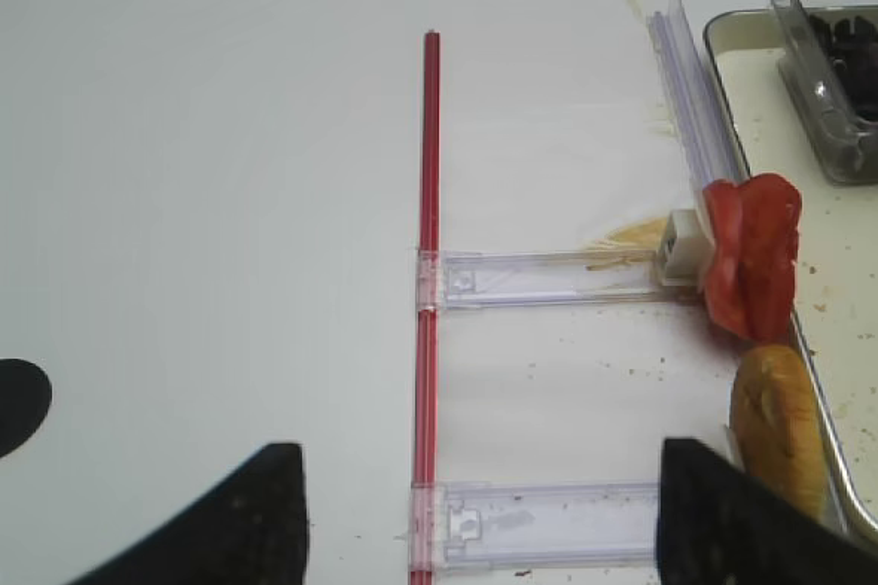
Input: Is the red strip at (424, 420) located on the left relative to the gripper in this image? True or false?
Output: True.
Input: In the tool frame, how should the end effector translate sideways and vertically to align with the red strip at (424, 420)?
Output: Left by 1.0 inches; down by 4.3 inches.
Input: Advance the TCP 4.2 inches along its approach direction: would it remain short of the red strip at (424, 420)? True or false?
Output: True.
